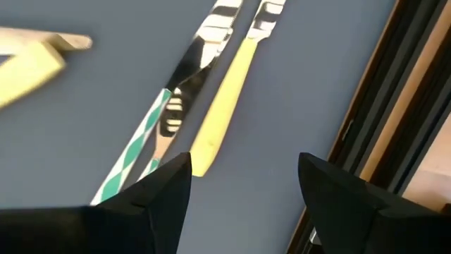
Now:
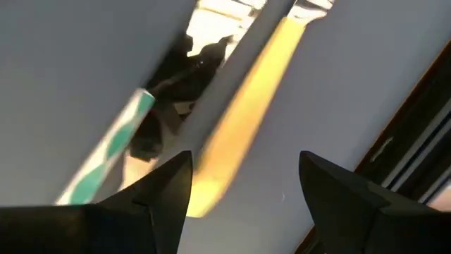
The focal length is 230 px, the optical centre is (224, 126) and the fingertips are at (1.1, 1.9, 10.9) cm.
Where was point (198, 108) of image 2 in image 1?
[198, 100]
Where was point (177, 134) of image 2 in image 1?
[186, 117]
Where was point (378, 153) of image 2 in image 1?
[345, 133]
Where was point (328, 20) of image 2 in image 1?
[272, 39]
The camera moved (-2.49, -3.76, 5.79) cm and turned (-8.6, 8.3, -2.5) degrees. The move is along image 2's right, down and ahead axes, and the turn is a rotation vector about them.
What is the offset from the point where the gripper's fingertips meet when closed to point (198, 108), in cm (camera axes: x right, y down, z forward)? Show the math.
Match in image 1: (198, 100)
Lens distortion: small
Corrected for the turn = (198, 100) rotated by (8.6, -8.3, 2.5) degrees = (164, 61)
Parallax in y = 61 - 108 = -47 px
Pixels from centre = 61 - 126 = -65 px
Depth = (focal length * move down - pixels from centre * move ahead) / parallax = (230 * (-3.76) - (-65) * 5.79) / (-47) = (-864.8 - (-376.35)) / (-47) = -488.45 / (-47) = 10.4 cm
Right of the camera = (x - centre x) * depth / focal length = (198 - 224) * 10.4 / 230 = -1.2 cm
Down from the camera = (y - centre y) * depth / focal length = (108 - 126) * 10.4 / 230 = -0.8 cm
Offset = (right, down, depth) - fingertips = (-1.2, -0.8, 10.4) - (1.1, 1.9, 10.9) = (-2.3, -2.7, -0.5) cm
Between the fingers? no
